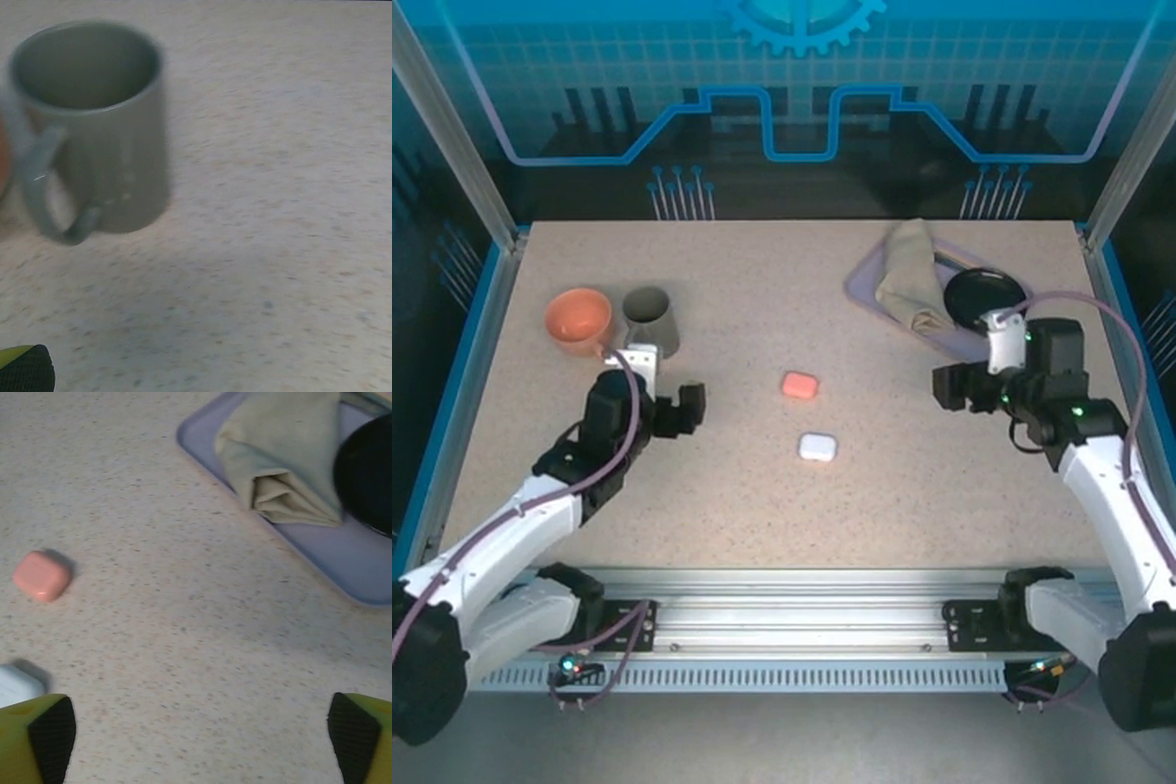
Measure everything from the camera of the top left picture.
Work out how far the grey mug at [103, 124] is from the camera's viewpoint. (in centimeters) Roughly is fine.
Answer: 18
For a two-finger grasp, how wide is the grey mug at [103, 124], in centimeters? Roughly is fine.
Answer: 7
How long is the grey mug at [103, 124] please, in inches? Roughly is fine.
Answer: 5
